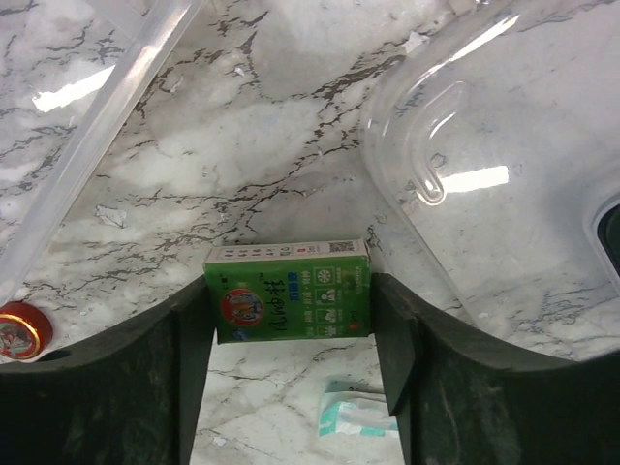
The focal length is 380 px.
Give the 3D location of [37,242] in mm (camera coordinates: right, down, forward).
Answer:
(-108, 3, 148)

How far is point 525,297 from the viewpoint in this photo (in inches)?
5.97

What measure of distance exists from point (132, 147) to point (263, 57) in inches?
2.18

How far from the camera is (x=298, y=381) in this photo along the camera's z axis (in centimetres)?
17.2

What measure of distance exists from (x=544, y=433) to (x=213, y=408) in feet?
0.54

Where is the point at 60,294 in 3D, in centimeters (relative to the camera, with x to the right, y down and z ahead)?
(-10.5, 2.5, 15.7)

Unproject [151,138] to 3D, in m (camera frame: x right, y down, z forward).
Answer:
(-0.055, -0.033, 0.131)

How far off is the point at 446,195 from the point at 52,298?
164 mm

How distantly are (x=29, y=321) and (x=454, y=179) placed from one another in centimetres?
17.8

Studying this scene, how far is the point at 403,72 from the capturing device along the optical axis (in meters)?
0.12

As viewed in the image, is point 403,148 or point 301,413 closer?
point 403,148

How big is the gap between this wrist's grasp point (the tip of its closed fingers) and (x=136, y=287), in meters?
0.07

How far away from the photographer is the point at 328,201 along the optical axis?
13.8cm

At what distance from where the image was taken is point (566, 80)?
0.393 ft

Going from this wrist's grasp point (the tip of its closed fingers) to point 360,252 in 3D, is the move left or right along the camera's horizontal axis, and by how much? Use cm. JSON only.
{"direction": "right", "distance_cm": 2.3}

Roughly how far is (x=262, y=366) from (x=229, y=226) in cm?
6.8

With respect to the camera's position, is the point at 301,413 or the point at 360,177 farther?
the point at 301,413

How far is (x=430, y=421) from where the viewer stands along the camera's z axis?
0.08 m

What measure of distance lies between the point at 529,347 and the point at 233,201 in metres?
0.14

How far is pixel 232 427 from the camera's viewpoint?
185 millimetres

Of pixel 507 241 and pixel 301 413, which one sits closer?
pixel 507 241

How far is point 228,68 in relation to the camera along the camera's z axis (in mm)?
121

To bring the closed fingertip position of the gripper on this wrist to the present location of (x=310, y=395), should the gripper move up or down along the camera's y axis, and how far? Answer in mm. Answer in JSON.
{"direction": "down", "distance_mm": 56}

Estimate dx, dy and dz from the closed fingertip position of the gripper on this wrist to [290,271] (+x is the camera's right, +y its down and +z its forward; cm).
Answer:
(0.0, -0.6, -2.2)

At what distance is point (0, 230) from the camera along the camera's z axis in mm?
146
